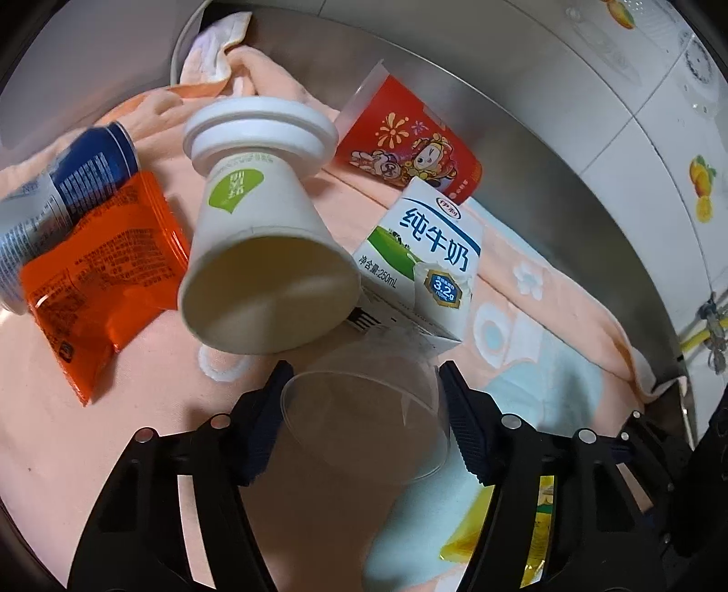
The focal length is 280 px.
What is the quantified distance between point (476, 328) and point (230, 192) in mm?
177

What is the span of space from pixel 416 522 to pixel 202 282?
0.144m

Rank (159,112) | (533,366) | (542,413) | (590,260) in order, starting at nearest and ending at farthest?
(159,112) → (542,413) → (533,366) → (590,260)

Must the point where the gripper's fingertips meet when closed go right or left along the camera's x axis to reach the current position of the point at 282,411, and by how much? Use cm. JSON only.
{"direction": "left", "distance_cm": 3.2}

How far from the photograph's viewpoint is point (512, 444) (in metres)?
0.061

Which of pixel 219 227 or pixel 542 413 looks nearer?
pixel 219 227

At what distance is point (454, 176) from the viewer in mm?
183

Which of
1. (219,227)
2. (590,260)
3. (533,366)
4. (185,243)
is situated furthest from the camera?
(590,260)

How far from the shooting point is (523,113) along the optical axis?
7.85 inches

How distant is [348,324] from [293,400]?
0.181ft

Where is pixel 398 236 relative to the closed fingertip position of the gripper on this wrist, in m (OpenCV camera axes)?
(0.016, -0.064, 0.007)

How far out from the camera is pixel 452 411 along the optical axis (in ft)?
0.308

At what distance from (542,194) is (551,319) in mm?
125

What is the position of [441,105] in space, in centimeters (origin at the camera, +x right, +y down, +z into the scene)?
(6.8, -17.1, 20.7)

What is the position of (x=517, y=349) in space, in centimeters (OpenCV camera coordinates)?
(12.2, 4.5, 20.1)

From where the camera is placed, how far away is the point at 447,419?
3.74 inches

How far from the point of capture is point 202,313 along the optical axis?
86 mm

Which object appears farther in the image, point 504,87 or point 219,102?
point 504,87

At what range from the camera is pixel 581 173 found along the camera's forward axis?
213mm

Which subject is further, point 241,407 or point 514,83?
point 514,83

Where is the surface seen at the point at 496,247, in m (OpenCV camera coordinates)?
(0.116, -0.042, 0.231)

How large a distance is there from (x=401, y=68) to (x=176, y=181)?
20.8 cm

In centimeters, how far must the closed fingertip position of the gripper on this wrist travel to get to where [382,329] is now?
2.0

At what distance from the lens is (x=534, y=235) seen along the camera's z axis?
0.266 meters

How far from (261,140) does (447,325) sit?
12.0cm

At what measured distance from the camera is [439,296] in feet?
0.420

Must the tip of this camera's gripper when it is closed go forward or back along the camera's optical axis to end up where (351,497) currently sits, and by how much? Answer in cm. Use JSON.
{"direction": "back", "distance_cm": 2.7}
